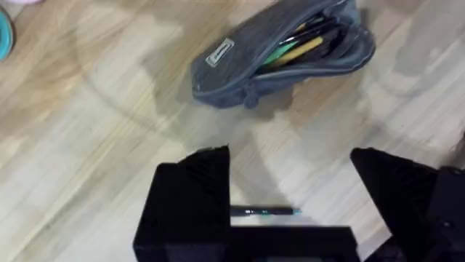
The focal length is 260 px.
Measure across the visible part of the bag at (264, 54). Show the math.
Physical span ≈ 23.0 cm
Opposite edges: (193, 80), (359, 20)
Span in pixels = √((359 − 193)² + (80 − 20)²) = 177 px
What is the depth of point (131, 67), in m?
0.34
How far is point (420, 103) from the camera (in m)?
0.44
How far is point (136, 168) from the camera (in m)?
0.38
